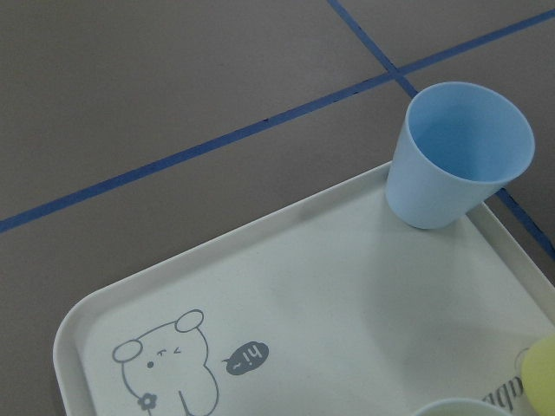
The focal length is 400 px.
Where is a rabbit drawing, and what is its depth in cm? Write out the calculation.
Location: (166, 368)
Opposite edges: (123, 377), (206, 361)
Apparent size = √((206 - 123)² + (377 - 361)²) = 85 px
Actual size ≈ 5.0 cm
Distance = focal length · actual size / apparent size = 400 · 5.0 / 85 = 23.5 cm
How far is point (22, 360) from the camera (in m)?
0.248
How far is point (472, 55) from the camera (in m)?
0.391
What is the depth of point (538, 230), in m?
0.306
